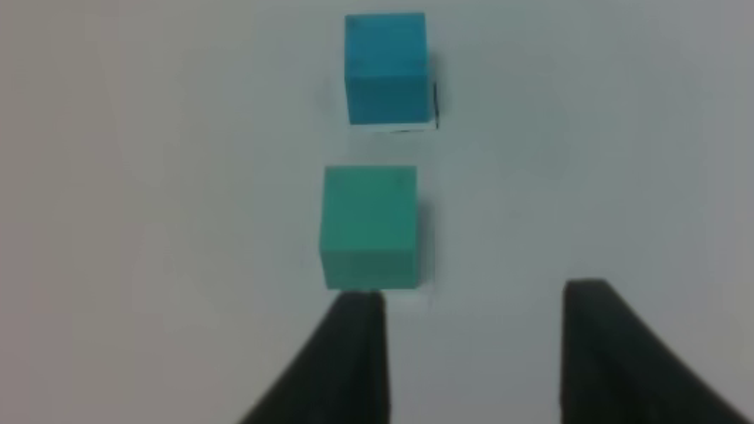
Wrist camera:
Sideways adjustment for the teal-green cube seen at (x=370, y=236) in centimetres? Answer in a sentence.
My estimate is 2.4cm to the left.
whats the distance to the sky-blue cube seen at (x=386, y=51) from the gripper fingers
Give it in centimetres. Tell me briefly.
30.3cm, roughly.
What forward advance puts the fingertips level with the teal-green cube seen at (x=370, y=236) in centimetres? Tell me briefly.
Close to 21.3cm.
